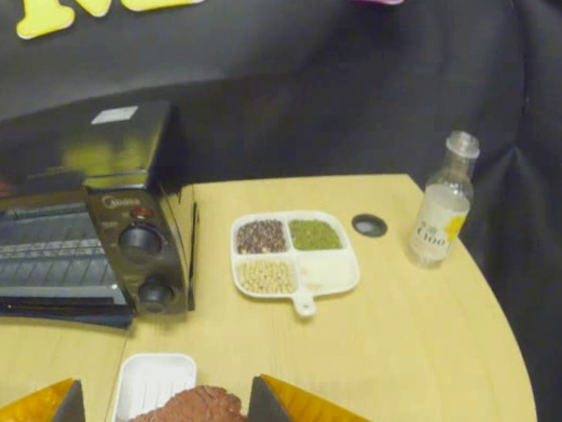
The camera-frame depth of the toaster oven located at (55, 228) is forty-two centimetres.
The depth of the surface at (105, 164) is twenty-seven centimetres.
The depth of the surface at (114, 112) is forty-one centimetres.
